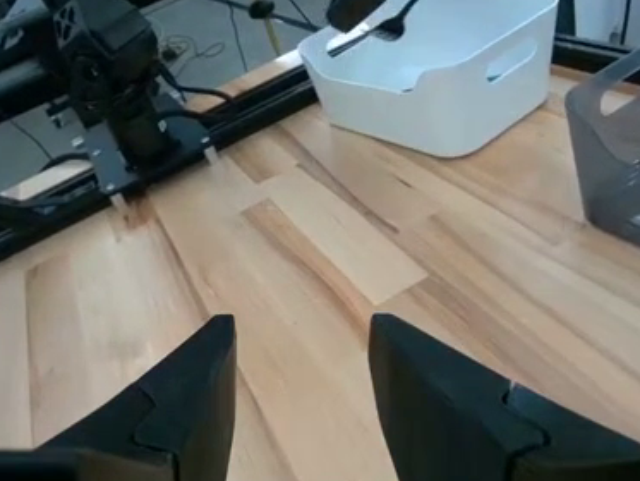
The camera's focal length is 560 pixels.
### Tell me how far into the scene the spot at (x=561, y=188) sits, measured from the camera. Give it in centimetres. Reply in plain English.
I'd say 40.0 cm.

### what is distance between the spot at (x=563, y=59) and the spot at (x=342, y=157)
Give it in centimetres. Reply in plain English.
Roughly 21.9 cm in a straight line.

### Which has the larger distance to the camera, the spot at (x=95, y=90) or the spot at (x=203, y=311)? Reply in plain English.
The spot at (x=95, y=90) is the farther one.

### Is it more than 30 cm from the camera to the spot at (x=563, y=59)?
Yes

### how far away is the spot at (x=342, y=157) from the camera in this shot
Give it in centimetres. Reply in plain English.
Maybe 51.0 cm.

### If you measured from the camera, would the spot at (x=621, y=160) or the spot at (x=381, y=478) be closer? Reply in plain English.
The spot at (x=381, y=478) is in front.

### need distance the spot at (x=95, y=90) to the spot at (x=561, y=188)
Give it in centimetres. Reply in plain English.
roughly 40.5 cm

